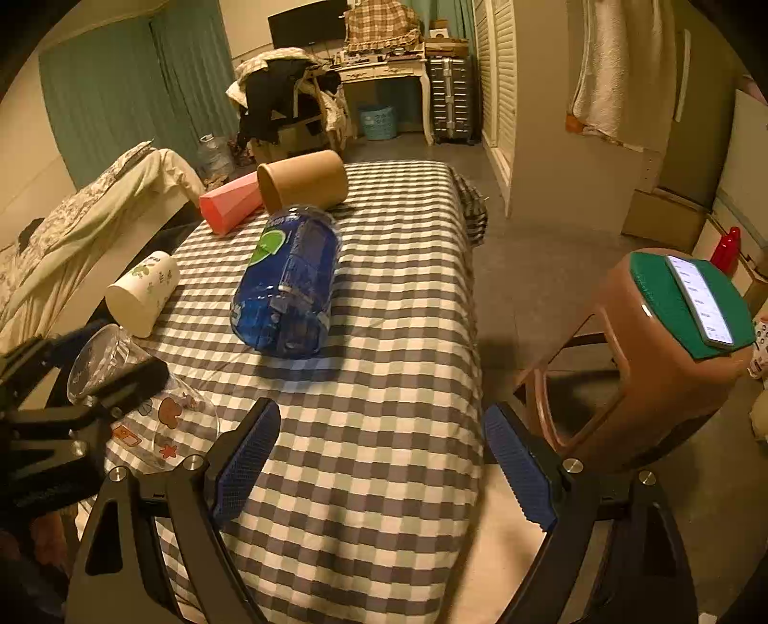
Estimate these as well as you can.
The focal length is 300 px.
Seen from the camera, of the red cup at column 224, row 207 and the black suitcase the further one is the black suitcase.
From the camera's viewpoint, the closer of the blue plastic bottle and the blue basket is the blue plastic bottle.
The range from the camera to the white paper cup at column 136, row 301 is 209 millimetres.
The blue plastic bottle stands 64 millimetres high.
